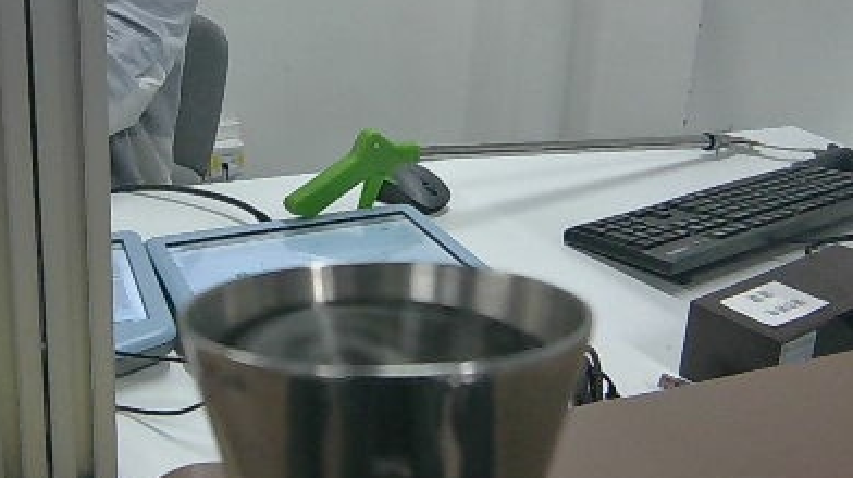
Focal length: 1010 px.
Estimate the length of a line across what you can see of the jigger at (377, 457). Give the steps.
Actual size: about 3.5 cm
Edges: (223, 457), (549, 457)
Apparent size = 549 - 223 = 326 px
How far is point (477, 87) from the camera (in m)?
2.83
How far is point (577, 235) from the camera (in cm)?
108.6
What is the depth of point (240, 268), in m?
0.95
